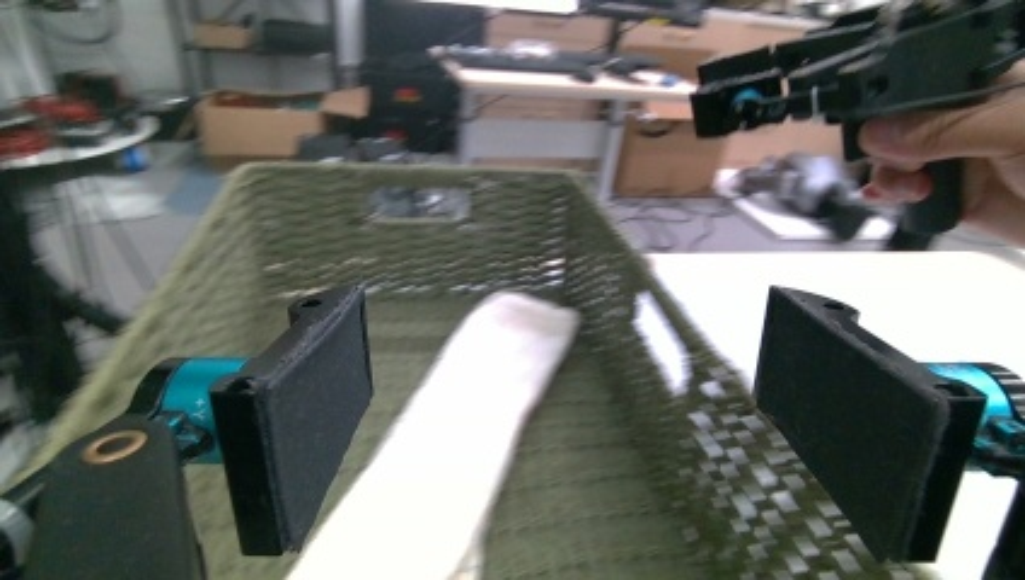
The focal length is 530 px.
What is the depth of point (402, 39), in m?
2.75
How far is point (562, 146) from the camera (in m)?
2.07
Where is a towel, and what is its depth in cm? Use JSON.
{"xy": [404, 525], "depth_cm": 26.8}
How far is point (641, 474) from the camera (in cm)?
31.8
